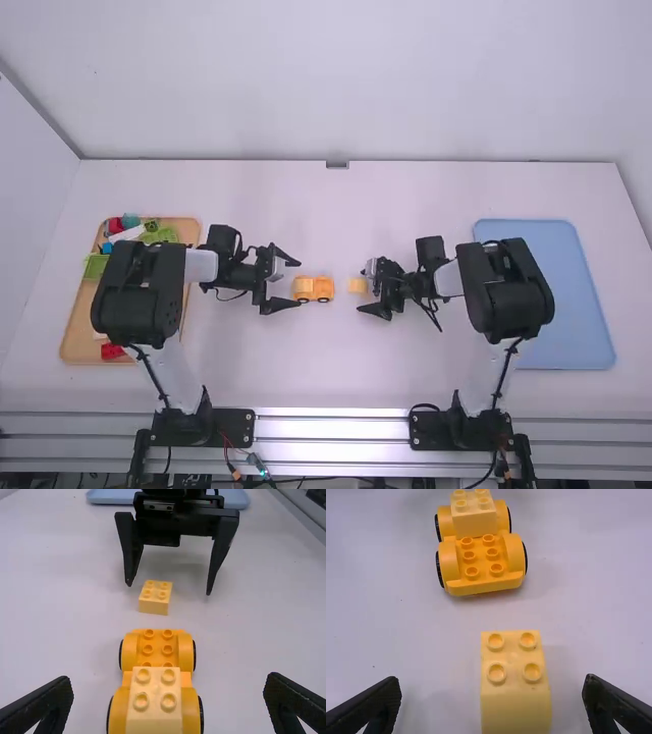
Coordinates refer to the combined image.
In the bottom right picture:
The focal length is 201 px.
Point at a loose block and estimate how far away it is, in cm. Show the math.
Pixel: (515, 693)
Edge pixels: (481, 681), (548, 681)
Apparent size = 548 - 481 = 67 px
Real size: about 3.0 cm
Distance from the camera = focal length * real size / apparent size = 201 * 3.0 / 67 = 9.0 cm
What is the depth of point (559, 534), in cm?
19.2
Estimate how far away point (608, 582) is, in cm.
15.6
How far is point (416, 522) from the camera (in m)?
0.209
